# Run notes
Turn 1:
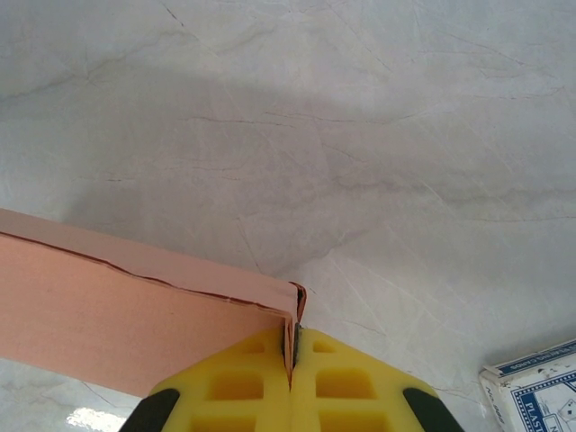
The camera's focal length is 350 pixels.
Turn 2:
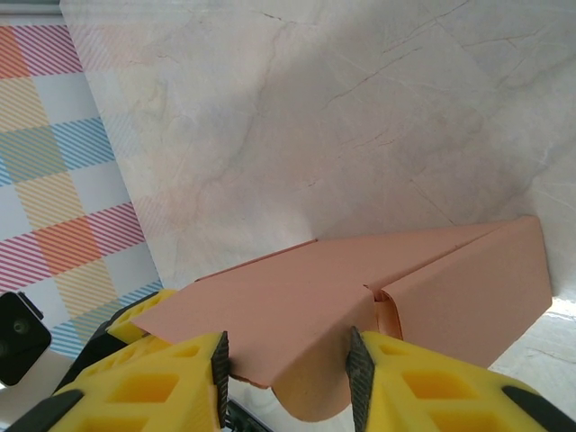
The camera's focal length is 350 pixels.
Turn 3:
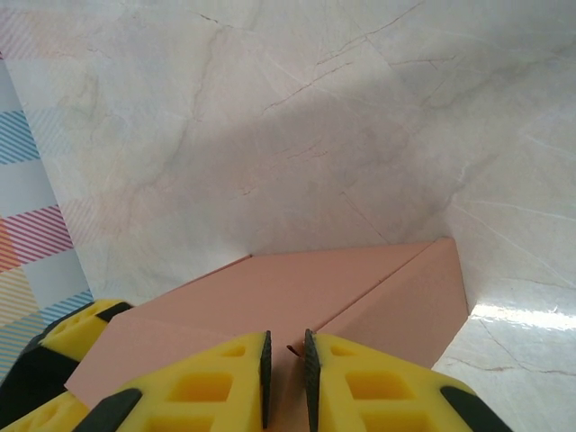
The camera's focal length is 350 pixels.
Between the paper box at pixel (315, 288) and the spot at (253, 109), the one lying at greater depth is the spot at (253, 109).
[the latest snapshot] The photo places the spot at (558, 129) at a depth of 12.2cm.
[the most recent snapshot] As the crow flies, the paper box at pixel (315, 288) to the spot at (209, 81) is 16.7cm.
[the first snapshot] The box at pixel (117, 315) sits 10.4cm from the camera.
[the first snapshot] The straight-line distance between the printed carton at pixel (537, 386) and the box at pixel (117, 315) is 19.5cm.
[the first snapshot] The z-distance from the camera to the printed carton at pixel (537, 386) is 17.3cm.
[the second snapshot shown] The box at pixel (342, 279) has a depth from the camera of 13.1cm.
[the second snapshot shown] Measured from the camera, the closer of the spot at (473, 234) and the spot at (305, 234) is the spot at (473, 234).
